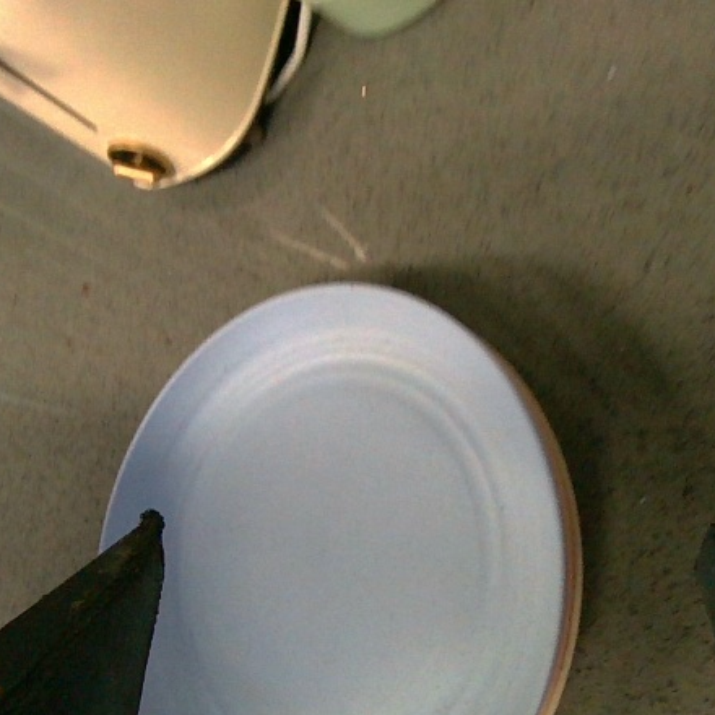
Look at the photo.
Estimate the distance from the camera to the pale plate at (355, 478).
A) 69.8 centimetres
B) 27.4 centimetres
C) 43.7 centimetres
B
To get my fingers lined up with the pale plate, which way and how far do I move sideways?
left: 1.5 centimetres
